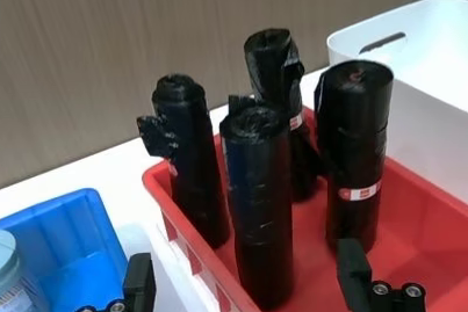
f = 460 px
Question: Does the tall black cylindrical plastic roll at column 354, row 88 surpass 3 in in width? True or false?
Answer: False

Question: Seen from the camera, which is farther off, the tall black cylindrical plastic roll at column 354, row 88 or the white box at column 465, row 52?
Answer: The white box is the farther one.

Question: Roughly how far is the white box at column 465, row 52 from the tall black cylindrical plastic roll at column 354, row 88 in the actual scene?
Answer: roughly 0.310 m

